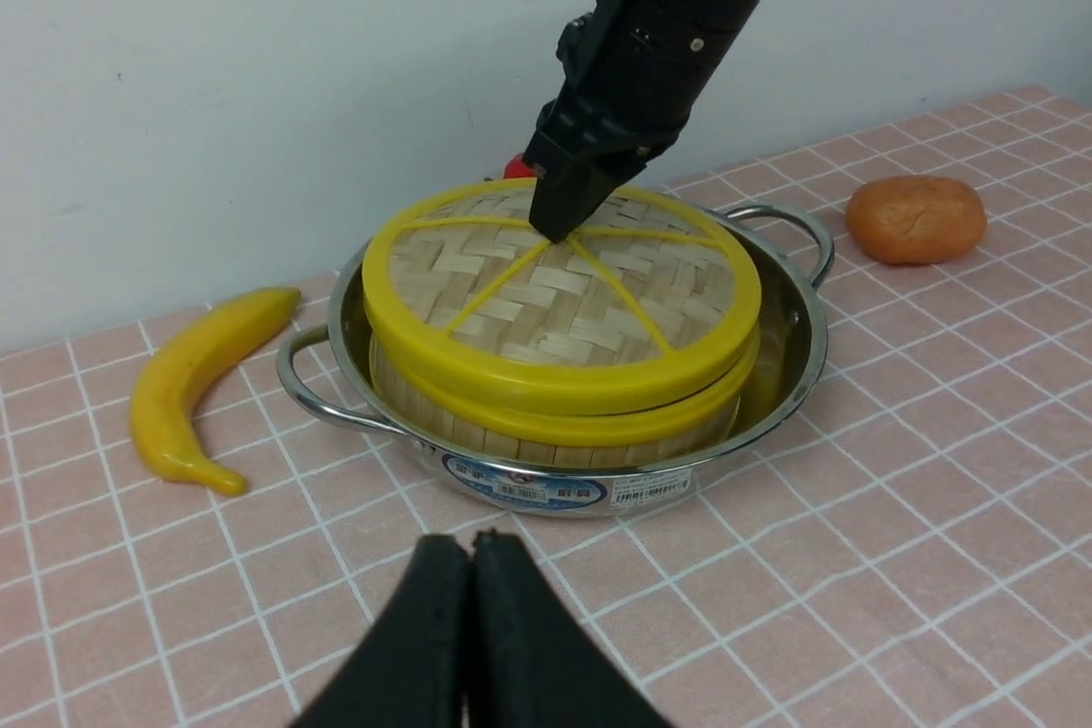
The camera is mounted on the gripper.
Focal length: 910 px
### Which one is deeper in the image, the label near [550, 493] or the banana near [240, 325]?
the banana

### How wide does the hand have to open to take the potato near [914, 213] (inches)?
2.4 inches

### How far into the scene is the potato near [914, 213], counting from the camera (inches)?
24.5 inches

### Between the potato near [914, 213] and the label near [550, 493], what's the distance (inches)?
14.3 inches

